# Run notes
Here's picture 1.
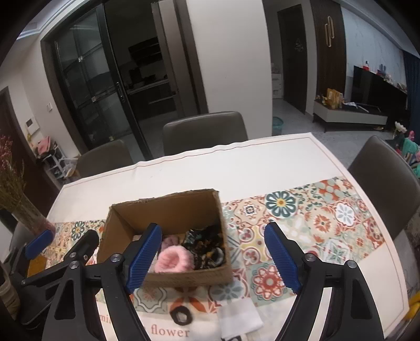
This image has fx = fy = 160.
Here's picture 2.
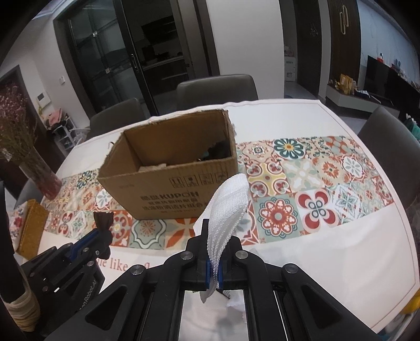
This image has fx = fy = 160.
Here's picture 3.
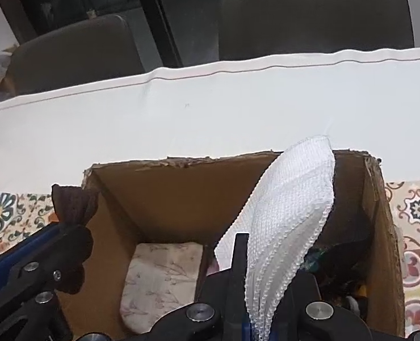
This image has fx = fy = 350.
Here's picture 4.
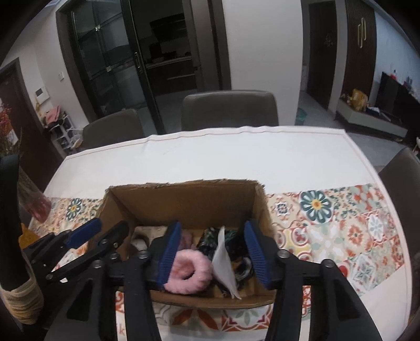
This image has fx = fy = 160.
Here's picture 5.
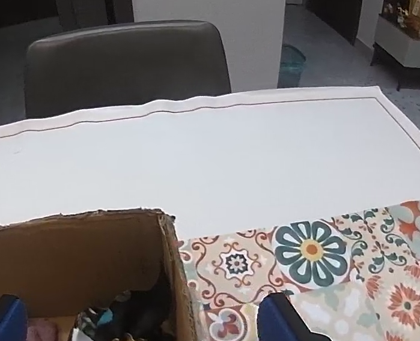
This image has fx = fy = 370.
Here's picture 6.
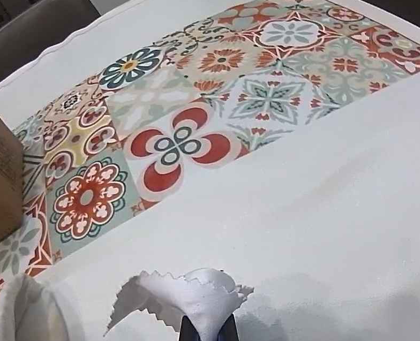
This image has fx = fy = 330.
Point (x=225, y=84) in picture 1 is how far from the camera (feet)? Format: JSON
{"result_ft": 3.9}

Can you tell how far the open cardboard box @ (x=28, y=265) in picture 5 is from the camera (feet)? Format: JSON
{"result_ft": 0.9}

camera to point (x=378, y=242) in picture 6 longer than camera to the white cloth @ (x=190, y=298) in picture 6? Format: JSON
{"result": true}

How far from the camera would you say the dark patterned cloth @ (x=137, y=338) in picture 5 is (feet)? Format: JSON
{"result_ft": 0.9}

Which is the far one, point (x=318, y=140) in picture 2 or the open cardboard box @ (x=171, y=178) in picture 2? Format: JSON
{"result": "point (x=318, y=140) in picture 2"}

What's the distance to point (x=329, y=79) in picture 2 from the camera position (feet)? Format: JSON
{"result_ft": 5.4}

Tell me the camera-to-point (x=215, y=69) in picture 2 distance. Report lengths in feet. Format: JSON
{"result_ft": 3.9}

